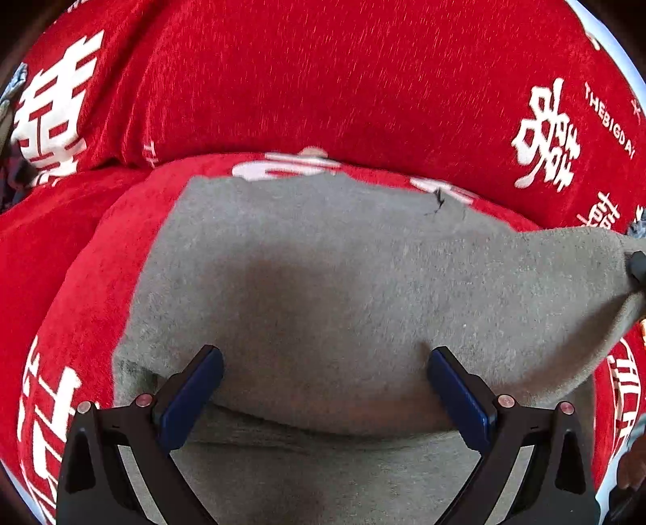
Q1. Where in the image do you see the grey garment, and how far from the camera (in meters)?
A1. (323, 283), 0.163 m

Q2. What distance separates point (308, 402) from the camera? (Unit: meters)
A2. 0.107 m

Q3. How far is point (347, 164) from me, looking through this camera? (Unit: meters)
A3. 0.300 m

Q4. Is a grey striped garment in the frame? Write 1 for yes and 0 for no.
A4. 0

